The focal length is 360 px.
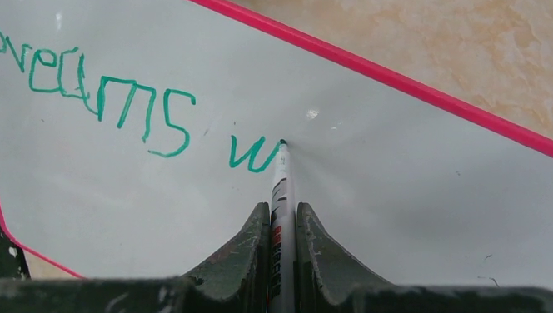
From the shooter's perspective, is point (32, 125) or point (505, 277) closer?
point (505, 277)

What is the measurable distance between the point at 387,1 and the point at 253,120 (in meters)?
0.336

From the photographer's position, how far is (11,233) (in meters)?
0.359

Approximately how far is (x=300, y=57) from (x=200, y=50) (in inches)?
2.10

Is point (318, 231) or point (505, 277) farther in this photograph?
point (505, 277)

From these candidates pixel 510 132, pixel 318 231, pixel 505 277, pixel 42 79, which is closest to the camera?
pixel 318 231

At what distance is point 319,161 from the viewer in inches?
7.58

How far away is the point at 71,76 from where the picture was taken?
0.228 meters

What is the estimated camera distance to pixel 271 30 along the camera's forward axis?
0.553ft

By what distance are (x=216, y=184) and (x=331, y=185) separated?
0.075 metres

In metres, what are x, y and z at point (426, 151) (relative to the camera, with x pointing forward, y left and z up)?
(0.169, -0.072, 0.002)

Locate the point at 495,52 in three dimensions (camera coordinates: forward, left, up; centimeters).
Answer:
(41.7, -26.4, 12.5)

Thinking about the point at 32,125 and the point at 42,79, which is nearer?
the point at 42,79

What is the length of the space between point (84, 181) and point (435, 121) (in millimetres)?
248

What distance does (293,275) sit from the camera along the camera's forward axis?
0.104m

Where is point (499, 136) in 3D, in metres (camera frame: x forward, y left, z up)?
(0.155, -0.100, 0.009)

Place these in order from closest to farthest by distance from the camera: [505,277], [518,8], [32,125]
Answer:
[505,277]
[32,125]
[518,8]

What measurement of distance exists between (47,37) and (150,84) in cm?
7.1

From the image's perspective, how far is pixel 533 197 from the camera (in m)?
0.161

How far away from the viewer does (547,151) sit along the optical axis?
0.151 metres

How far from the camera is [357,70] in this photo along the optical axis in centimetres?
16.3

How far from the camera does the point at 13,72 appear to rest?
244mm

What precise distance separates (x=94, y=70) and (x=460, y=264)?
236 millimetres
